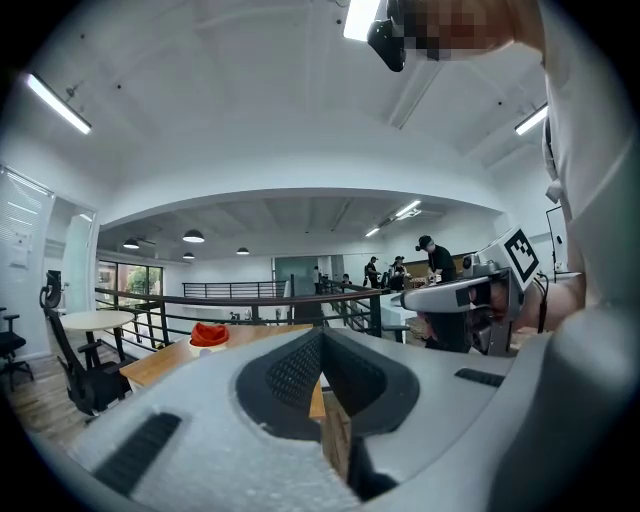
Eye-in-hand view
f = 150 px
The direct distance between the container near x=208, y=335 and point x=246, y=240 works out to 7.03 m.
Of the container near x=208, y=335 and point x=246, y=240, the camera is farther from point x=246, y=240.
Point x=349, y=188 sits 1.66 m from the camera.
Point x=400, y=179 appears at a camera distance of 1.75 m.
